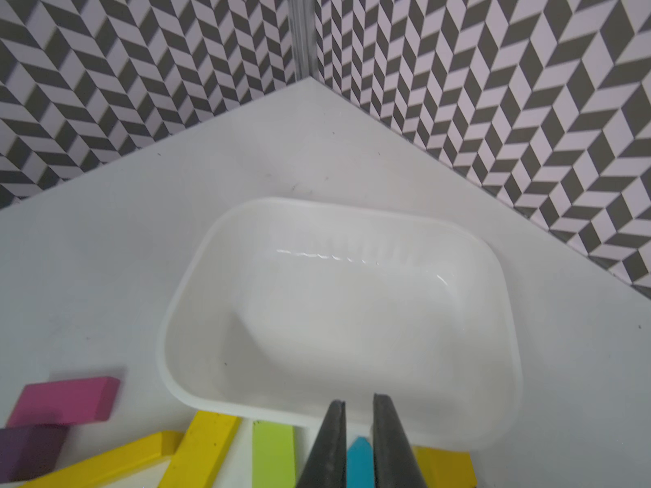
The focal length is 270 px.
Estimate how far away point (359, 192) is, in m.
0.36
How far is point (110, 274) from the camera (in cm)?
27.7
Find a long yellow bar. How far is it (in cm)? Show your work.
Location: (196, 463)
Opposite edges: (181, 444), (221, 463)
Size in the image = √((221 − 181)² + (463 − 444)²) = 44 px
Real size ≈ 3.3 cm
Depth = focal length × real size / size in the image = 270 × 3.3 / 44 = 20.2 cm
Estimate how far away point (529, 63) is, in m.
0.27
